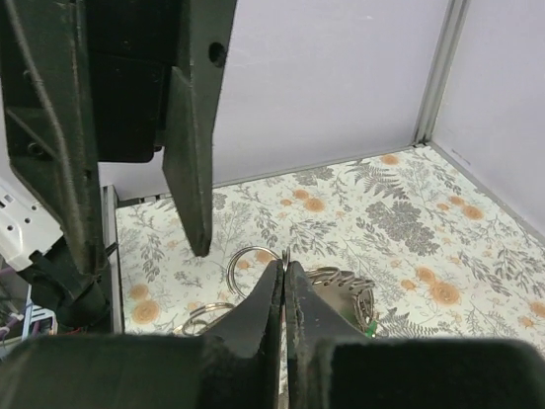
Find the depth of point 64,15. (Unit: centimeters) Leave out the unit.
13.0
Find the depth of point 262,222. (Unit: centimeters) Leave out the unit.
70.3
Find the depth of point 225,227. (Unit: centimeters) Leave out the unit.
69.4
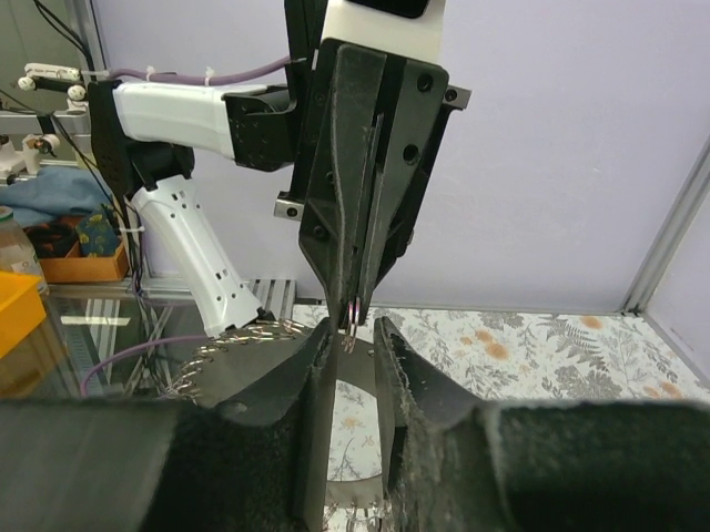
Find the depth of point 138,44. (Unit: centimeters) Leave out the unit.
63.2
Find the depth of point 357,284. (Unit: centimeters) Leave out the unit.
18.0
Find the depth of point 611,18. (Unit: centimeters) Leave out the unit.
63.8
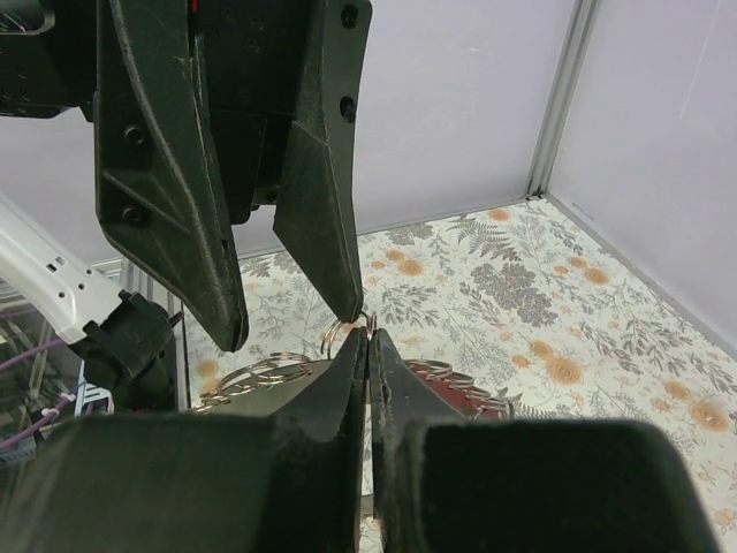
Find the depth of point 89,342. (Unit: centimeters) Leave out the unit.
43.5
Find the depth of point 154,165. (Unit: centimeters) Leave out the unit.
14.9
Find the depth of point 107,377. (Unit: centimeters) Leave out the unit.
45.8
